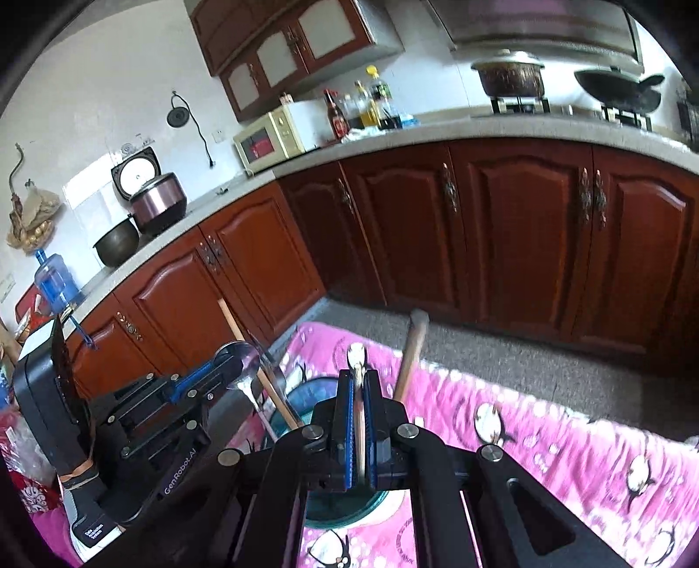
Prompt: What's the z-distance of the surface at (252,445) from the camera in centimetres? Tell me briefly.
Response: 34.1 centimeters, roughly.

Prompt: How much farther into the scene does the grey floor strip at (481,341) lie than the spoon at (245,363) in centimetres? Answer in a sentence.
Response: It's 81.9 centimeters deeper.

Prompt: the depth at the cup at (302,402) in centimetres? Answer in a sentence.
Response: That's 22.1 centimeters.

Prompt: Guess how far the surface at (463,254) is from the lens. (in centimetres) Answer in a sentence.
Response: It's about 82.5 centimeters away.

